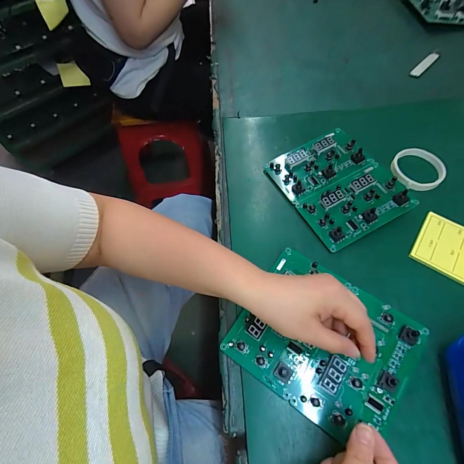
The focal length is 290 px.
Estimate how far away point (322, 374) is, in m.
0.347
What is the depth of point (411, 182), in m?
0.518
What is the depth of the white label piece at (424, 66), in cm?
72.5
